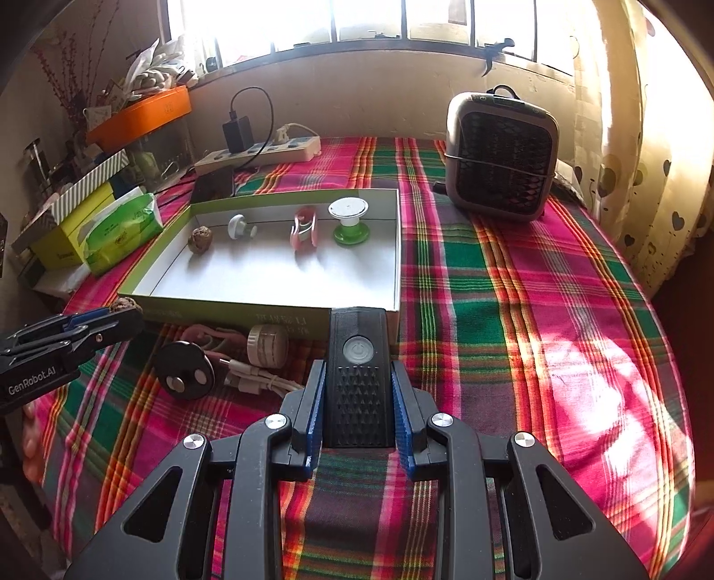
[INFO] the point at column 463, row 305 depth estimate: 0.19 m
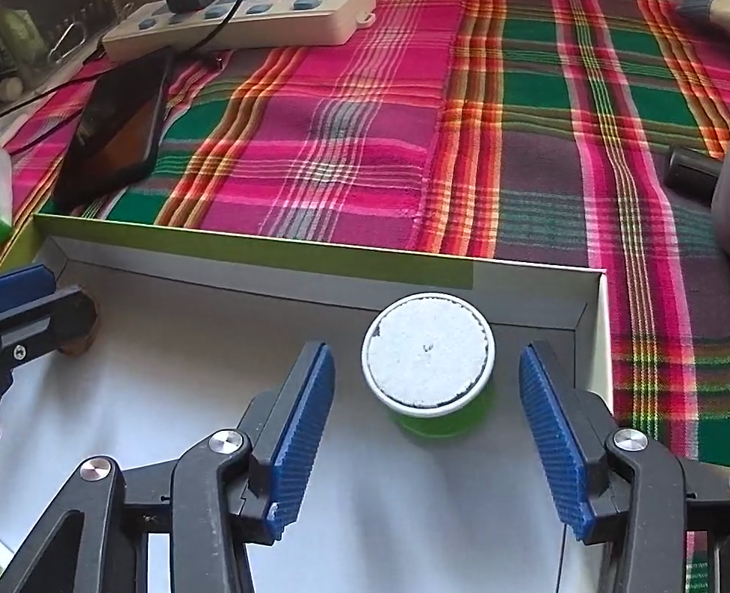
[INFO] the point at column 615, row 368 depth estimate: 0.13 m
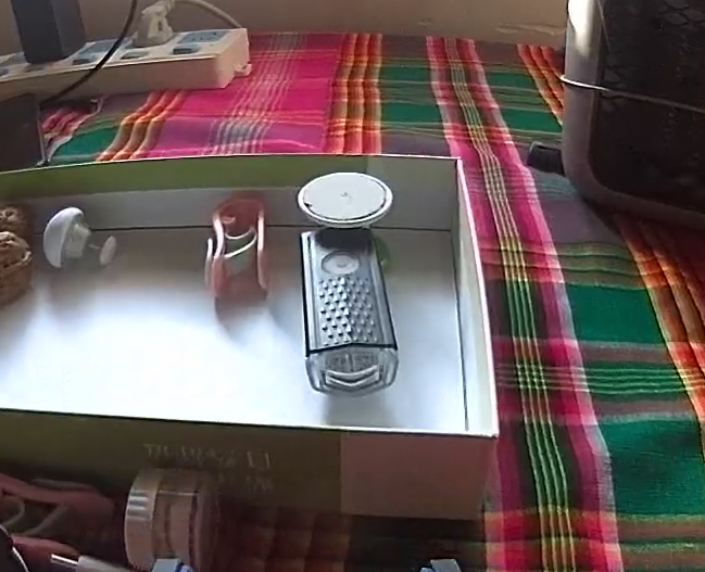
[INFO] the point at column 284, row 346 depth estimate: 0.22 m
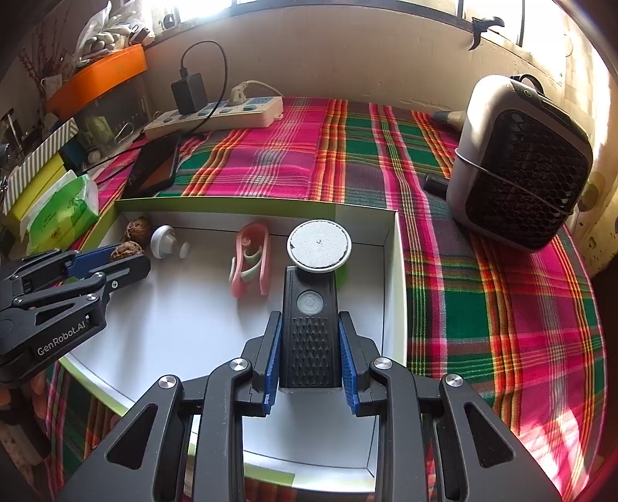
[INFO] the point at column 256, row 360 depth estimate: 0.08 m
